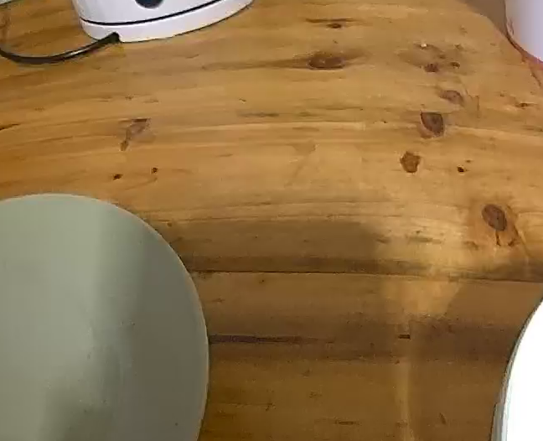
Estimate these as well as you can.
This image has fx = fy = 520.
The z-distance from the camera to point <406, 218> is 21.6 cm.
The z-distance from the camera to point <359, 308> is 18.9 cm.
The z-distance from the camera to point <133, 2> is 32.7 cm.
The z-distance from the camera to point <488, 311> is 18.4 cm.
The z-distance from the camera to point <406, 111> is 26.4 cm.
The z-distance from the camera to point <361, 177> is 23.4 cm.
